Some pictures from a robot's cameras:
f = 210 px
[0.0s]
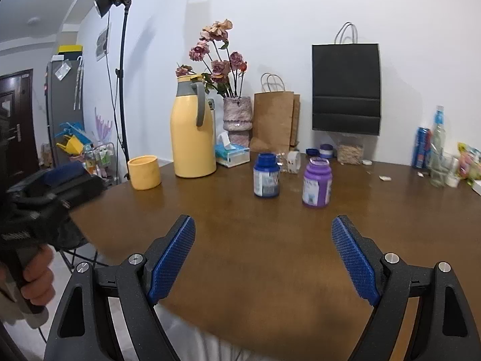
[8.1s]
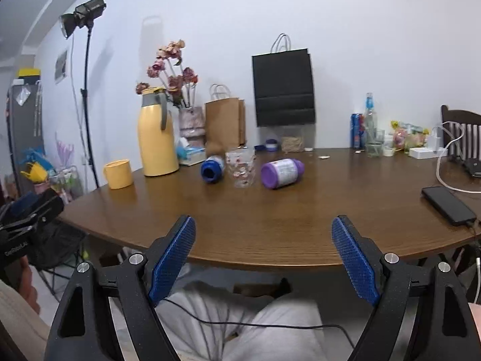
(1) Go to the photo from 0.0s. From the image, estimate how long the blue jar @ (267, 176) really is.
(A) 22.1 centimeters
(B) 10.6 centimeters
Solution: B
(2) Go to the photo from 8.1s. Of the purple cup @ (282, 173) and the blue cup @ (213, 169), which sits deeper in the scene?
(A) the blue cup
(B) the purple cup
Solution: A
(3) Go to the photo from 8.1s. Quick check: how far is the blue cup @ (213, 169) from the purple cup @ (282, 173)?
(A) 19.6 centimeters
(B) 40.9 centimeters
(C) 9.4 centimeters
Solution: A
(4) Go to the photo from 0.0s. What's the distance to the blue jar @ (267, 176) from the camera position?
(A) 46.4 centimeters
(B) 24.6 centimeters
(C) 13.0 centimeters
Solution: A
